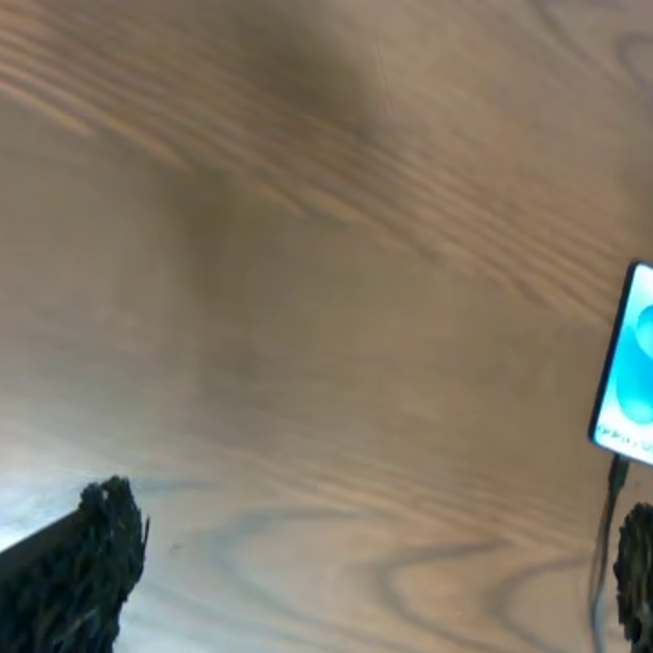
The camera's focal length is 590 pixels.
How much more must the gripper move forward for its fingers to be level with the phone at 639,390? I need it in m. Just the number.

0.343

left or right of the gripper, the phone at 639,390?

right

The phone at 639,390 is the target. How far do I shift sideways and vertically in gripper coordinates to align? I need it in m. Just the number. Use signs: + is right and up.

[0.214, -0.188]

